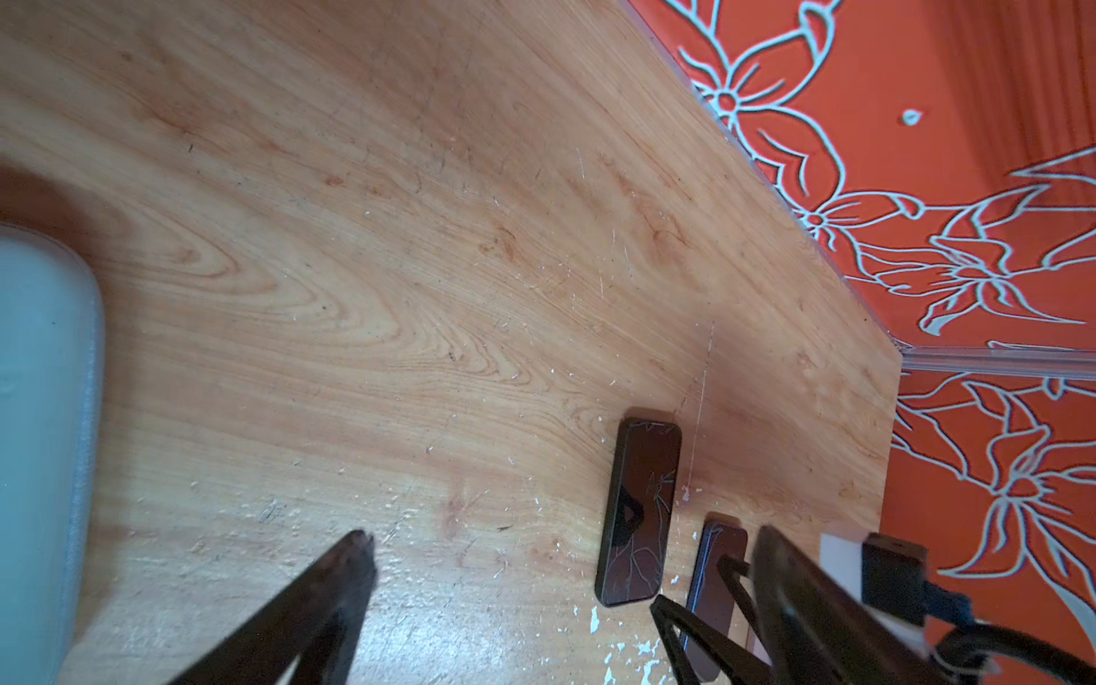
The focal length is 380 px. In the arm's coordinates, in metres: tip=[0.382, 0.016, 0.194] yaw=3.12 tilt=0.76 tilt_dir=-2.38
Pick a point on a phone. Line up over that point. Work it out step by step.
Phone: at (648, 440)
Going straight down, the gripper lands at: (397, 428)
Gap right in the image ≈ 0.216 m
Gap up in the image ≈ -0.033 m
Image right, in the arm's axes = (cos(yaw), sin(yaw)) = (cos(3.12), sin(3.12)) = (-1.000, 0.022)
Image up, in the arm's axes = (-sin(yaw), cos(yaw)) = (-0.022, -1.000)
Move = gap right * image right + gap up * image up = 0.216 * (-1.000, 0.022) + (-0.033) * (-0.022, -1.000) = (-0.215, 0.038) m
Target = tip + move = (0.382, 0.016) + (-0.215, 0.038) = (0.167, 0.054) m
Distance to move = sqrt((-0.215)^2 + 0.038^2) = 0.218 m
Lined up before the move (within 0.02 m)? 0.218 >= 0.02, so no
